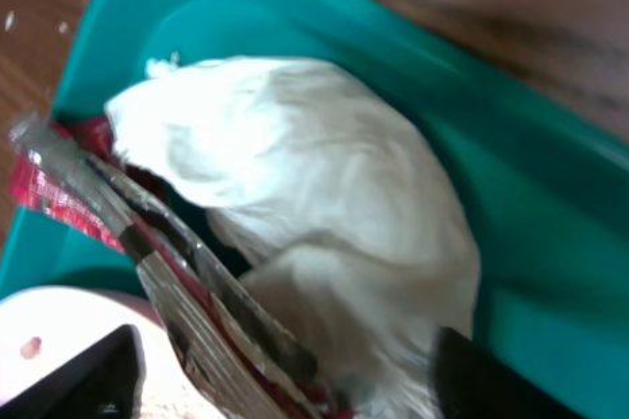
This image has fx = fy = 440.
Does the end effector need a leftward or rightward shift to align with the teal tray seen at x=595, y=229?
Right

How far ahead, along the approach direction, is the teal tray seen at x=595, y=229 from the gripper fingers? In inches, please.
0.7 in

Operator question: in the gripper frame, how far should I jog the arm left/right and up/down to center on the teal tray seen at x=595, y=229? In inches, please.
Right by 2.9 in; up by 0.8 in

